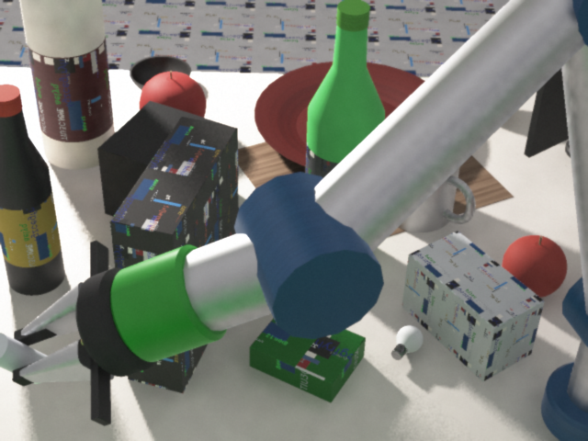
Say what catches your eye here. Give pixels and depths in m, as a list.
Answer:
- bulb [407, 342]: 1.039 m
- box [471, 305]: 1.002 m

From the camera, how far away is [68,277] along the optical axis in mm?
1127

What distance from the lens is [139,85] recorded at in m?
1.366

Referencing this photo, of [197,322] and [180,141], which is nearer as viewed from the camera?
[197,322]

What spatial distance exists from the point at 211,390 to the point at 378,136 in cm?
45.8

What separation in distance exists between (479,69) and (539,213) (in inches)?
24.83

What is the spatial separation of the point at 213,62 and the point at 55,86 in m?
1.797

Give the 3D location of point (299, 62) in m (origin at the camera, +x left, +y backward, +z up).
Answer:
(-0.014, -2.973, 0.440)

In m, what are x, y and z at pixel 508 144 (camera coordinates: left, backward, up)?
(-0.268, -1.329, 0.095)

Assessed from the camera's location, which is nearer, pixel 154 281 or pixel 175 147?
pixel 154 281

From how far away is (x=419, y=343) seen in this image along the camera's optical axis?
104.3cm

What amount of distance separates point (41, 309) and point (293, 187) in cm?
54.3

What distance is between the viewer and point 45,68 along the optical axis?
1.181 meters

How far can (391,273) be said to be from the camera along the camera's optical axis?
45.04 inches

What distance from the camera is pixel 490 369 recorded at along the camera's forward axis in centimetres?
102.3

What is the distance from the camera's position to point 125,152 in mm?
1141

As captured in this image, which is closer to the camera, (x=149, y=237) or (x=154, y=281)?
(x=154, y=281)

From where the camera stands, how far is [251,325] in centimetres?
107.9
